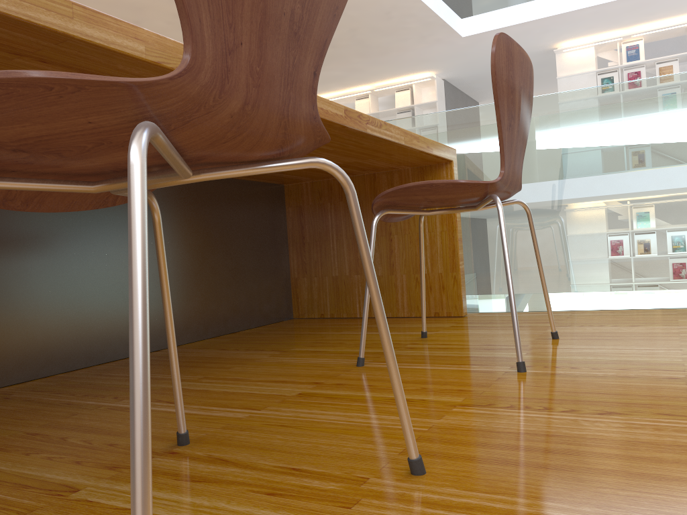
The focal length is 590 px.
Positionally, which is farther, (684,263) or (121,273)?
(684,263)

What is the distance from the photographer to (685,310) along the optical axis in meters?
1.90

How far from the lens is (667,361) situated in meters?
1.18

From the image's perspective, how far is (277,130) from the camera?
56cm

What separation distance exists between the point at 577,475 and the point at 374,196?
170 centimetres

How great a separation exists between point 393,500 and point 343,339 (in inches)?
46.0

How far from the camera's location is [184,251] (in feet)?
6.34

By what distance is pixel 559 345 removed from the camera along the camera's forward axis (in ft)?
4.71

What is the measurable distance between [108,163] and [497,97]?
90 cm

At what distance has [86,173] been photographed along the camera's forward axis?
60 centimetres

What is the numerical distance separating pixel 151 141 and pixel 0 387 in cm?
122

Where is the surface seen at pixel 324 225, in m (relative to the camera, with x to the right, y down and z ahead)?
(-0.08, -0.13, 2.38)

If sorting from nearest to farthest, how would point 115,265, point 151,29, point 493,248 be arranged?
point 115,265, point 493,248, point 151,29

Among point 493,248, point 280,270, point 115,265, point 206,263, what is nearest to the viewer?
point 115,265

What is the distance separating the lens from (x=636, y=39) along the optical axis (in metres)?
7.36

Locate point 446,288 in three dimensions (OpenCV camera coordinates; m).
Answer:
(0.37, 0.11, 2.15)

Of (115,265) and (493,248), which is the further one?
(493,248)

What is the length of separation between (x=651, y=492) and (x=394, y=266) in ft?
5.46

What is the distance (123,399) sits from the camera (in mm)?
1171

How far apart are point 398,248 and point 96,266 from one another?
107 cm

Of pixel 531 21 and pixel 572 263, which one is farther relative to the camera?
pixel 531 21

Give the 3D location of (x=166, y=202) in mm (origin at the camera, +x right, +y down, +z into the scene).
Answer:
(-559, -172, 1875)

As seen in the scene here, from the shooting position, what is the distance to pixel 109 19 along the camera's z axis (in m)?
0.81
